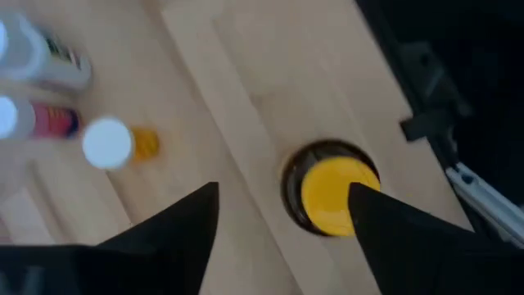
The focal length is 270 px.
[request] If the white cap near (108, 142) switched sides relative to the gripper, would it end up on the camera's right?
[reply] yes
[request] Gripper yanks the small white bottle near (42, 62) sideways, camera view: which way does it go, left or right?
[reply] right
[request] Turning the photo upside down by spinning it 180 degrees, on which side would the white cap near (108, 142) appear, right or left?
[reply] right
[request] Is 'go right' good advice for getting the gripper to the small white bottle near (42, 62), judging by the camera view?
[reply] no
